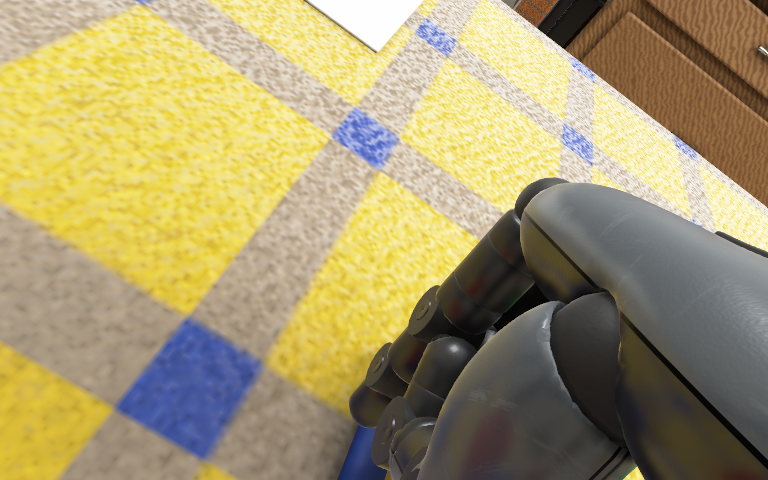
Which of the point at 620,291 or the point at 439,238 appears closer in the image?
the point at 620,291

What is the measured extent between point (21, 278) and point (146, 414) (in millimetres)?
63

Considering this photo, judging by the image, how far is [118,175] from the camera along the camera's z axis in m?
0.219

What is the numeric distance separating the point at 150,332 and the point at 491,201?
23.3 centimetres

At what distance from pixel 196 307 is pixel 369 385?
0.267ft

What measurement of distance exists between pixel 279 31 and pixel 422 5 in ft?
0.634

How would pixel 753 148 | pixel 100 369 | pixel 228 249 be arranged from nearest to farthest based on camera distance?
pixel 100 369
pixel 228 249
pixel 753 148

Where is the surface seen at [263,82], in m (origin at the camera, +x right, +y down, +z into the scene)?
(-0.070, -0.091, 0.303)

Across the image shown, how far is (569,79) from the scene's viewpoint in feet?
1.860

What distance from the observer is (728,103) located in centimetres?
138.9

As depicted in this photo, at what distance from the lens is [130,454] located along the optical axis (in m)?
0.164

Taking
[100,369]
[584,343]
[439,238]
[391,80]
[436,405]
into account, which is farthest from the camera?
[391,80]

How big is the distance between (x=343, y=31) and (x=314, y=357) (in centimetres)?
26.1

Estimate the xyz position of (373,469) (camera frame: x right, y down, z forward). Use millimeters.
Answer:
(-4, 83, 188)

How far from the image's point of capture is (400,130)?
1.132 ft

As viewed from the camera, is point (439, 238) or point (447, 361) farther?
point (439, 238)

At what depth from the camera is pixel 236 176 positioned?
251mm

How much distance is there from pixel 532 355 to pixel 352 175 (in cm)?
22.1

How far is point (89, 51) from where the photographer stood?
25.0 centimetres

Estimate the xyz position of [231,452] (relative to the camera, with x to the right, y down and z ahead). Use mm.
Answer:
(-52, 73, 179)

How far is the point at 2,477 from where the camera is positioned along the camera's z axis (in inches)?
5.73

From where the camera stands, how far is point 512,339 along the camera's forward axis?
0.292 feet

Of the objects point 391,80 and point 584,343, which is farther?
point 391,80
